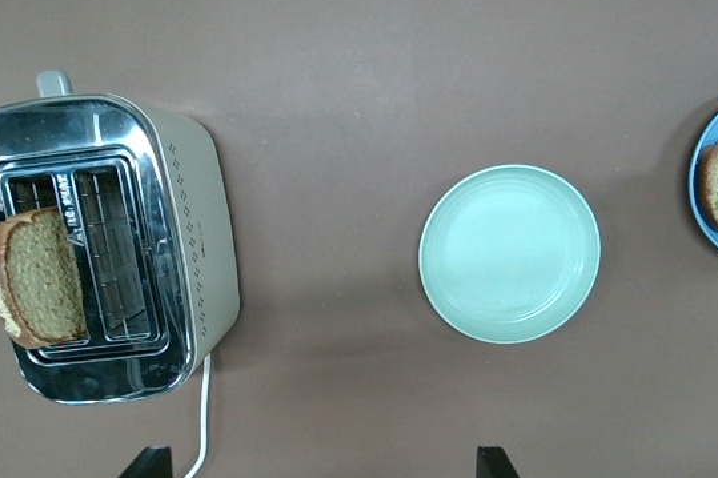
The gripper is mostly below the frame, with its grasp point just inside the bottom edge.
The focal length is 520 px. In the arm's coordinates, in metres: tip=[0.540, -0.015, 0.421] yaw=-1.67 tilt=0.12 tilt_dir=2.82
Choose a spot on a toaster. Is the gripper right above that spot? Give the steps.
Toaster: at (131, 171)
Where the gripper would land: (359, 240)
Offset right in the picture ≈ -0.170 m
Offset up in the picture ≈ 0.088 m
Picture right, in the arm's axes = (cos(yaw), sin(yaw)) = (cos(-1.67), sin(-1.67)) = (-0.099, -0.995)
Picture up, in the arm's axes = (-sin(yaw), cos(yaw)) = (0.995, -0.099)
Move = offset right * picture right + offset up * picture up = -0.170 * (-0.099, -0.995) + 0.088 * (0.995, -0.099) = (0.104, 0.160) m
Target = tip + move = (0.540, -0.015) + (0.104, 0.160) = (0.644, 0.145) m
Length of the move = sqrt(0.104^2 + 0.160^2) = 0.191 m
Lined up (within 0.02 m)? 0.191 >= 0.02, so no
